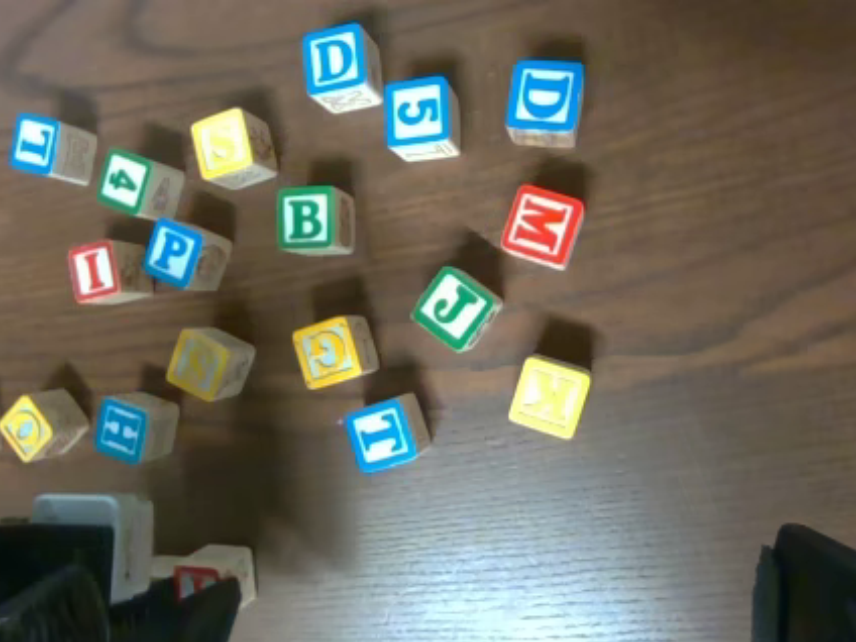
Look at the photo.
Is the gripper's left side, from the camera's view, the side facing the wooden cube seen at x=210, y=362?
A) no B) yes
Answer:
B)
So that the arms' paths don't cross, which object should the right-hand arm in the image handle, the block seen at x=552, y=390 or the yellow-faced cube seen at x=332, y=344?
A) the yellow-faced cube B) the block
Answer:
B)
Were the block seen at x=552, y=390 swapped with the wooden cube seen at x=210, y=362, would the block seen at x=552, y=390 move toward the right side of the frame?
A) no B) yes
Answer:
A)
